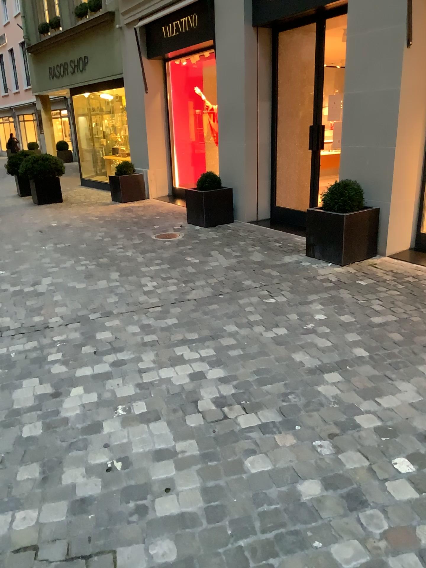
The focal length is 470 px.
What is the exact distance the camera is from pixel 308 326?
3.25 meters

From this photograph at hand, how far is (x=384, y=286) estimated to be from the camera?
3.93 meters

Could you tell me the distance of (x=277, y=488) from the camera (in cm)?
179

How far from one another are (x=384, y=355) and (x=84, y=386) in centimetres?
173

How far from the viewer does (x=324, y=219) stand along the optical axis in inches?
184

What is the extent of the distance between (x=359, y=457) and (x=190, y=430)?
2.44 feet

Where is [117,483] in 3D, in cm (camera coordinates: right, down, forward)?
(-37, 81, 186)

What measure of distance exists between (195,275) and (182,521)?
2956 millimetres

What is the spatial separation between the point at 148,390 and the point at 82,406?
35 cm

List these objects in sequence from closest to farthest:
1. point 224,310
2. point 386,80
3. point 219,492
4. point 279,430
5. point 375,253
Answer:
1. point 219,492
2. point 279,430
3. point 224,310
4. point 386,80
5. point 375,253

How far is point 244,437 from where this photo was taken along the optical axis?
2.10 metres

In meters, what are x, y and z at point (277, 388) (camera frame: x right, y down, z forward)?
(0.35, 0.59, 2.49)

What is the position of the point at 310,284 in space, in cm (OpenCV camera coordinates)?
(86, 5, 411)

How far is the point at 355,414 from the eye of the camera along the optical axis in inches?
87.3

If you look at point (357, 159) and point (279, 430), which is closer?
point (279, 430)

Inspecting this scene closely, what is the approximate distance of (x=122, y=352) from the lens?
9.76 feet

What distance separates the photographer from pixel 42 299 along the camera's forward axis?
4023mm

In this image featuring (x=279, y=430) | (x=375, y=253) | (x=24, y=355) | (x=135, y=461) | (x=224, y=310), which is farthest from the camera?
(x=375, y=253)

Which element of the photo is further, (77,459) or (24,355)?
(24,355)

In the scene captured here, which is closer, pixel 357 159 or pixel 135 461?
pixel 135 461

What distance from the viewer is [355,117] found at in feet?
15.6

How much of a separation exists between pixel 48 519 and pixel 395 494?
4.17 ft

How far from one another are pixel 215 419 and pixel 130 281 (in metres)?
2.36
